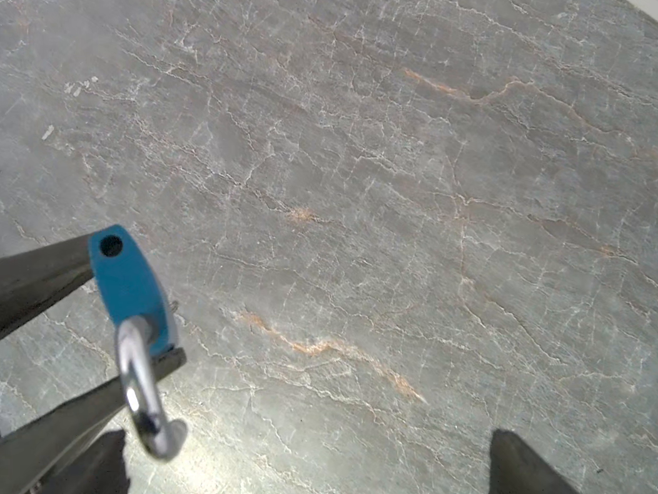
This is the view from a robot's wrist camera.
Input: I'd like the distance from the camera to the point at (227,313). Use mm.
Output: Roughly 383 millimetres.
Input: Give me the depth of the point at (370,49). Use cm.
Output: Roughly 41.3 centimetres.
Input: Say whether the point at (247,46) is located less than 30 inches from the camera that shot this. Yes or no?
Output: Yes.
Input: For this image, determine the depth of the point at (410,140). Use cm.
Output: Roughly 40.1 centimetres.
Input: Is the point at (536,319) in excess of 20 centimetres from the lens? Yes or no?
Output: Yes.
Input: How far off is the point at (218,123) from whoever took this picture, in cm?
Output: Roughly 40.6 centimetres.
